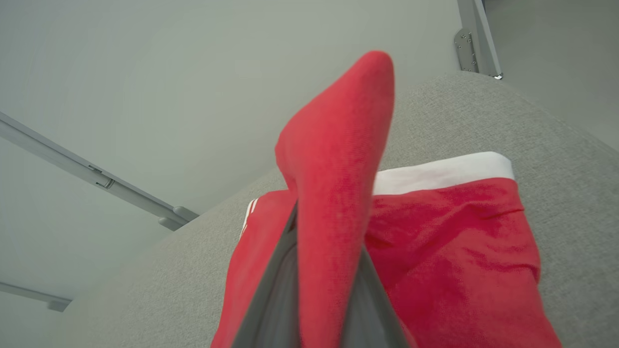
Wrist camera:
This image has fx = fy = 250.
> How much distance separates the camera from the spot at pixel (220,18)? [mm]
428 millimetres
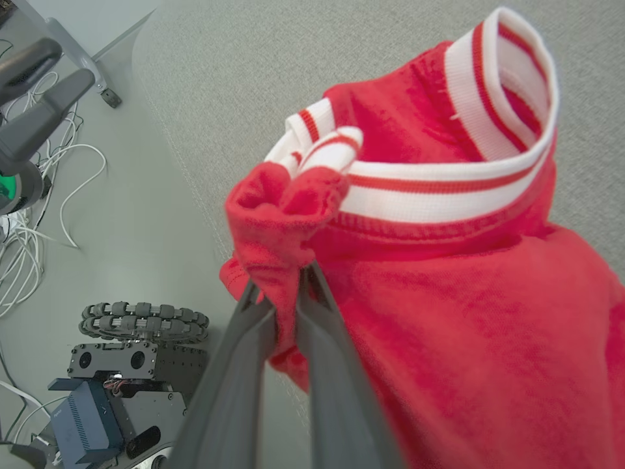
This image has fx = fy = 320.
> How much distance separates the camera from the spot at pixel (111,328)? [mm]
411 millimetres
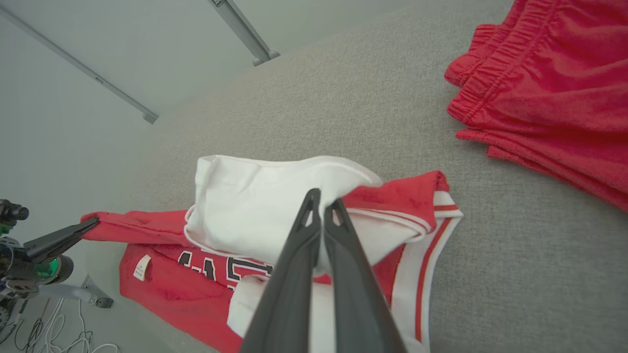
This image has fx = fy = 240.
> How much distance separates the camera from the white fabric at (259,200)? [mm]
130 millimetres
